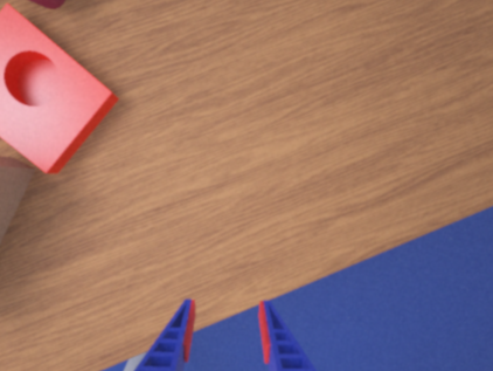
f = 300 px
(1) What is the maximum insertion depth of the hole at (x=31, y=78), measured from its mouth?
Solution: Approx. 0.018 meters.
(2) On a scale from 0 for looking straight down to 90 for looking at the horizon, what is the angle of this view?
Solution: Approx. 7 deg.
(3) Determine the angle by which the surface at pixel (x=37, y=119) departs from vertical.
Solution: Approx. 90 deg.
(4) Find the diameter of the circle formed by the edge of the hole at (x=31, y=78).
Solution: Approx. 0.043 meters.
